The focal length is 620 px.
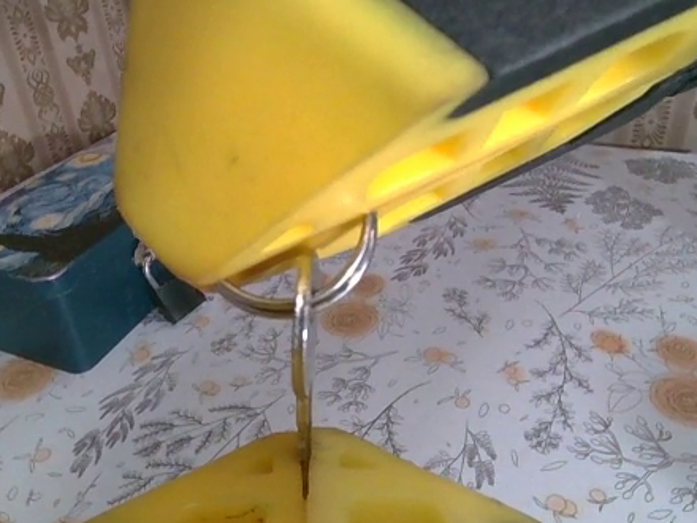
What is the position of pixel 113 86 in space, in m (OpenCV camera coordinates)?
(-0.313, -0.233, 0.788)

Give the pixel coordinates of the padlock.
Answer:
(168,286)

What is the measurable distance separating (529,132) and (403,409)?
1.003 feet

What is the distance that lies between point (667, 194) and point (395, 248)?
24.5cm

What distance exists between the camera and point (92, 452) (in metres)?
0.336

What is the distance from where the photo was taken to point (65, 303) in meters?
0.363

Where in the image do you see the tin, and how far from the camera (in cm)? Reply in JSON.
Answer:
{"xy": [45, 276], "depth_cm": 35.0}

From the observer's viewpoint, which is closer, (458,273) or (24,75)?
(458,273)

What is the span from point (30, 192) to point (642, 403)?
43.8cm

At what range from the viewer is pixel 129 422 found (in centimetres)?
35.5

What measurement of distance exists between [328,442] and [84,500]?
0.278 metres

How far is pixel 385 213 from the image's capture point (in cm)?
7.5

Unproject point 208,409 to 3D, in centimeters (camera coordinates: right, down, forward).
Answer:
(-8.3, 8.7, 36.1)

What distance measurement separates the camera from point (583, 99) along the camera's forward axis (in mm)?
66

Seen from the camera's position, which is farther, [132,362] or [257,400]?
[132,362]

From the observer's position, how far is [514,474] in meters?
0.315

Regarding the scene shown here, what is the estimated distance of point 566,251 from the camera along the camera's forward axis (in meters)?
0.483

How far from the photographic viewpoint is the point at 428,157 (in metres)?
0.062

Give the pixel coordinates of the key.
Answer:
(301, 389)

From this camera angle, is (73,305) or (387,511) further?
(73,305)
